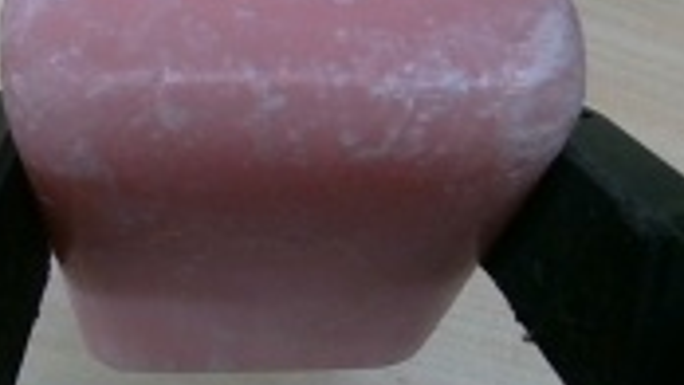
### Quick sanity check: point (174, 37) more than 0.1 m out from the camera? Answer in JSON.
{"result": false}

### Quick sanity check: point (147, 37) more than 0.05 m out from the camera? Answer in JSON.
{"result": true}

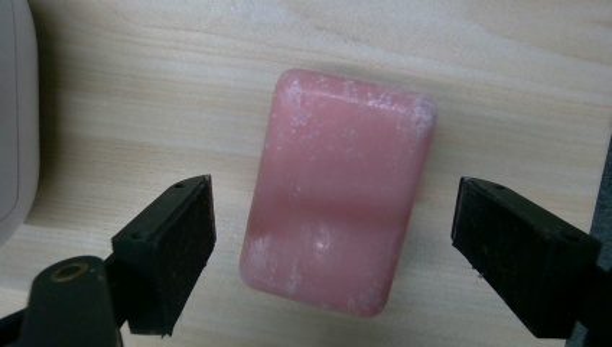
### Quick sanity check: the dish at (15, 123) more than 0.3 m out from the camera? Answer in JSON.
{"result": false}

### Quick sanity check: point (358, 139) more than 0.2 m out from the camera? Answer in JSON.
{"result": false}

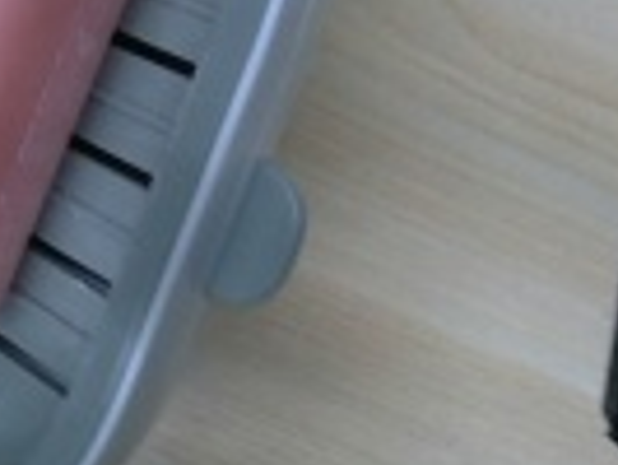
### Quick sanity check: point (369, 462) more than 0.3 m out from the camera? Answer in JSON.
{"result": false}

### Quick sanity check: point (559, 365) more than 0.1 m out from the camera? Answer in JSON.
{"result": true}

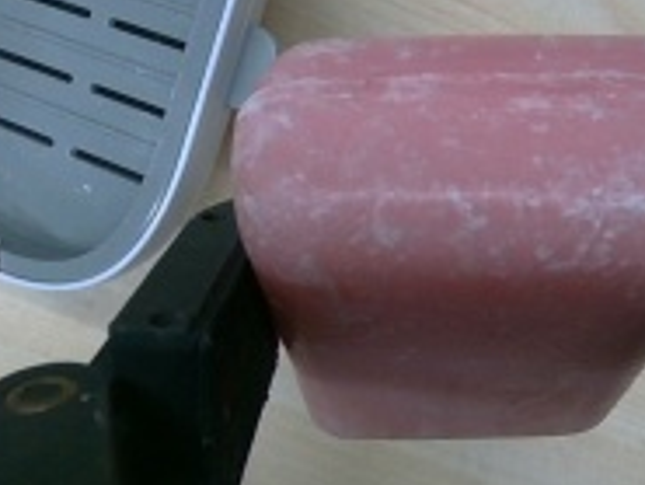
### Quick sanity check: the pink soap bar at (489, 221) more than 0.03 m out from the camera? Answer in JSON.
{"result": true}

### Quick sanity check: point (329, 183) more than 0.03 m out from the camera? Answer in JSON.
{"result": true}

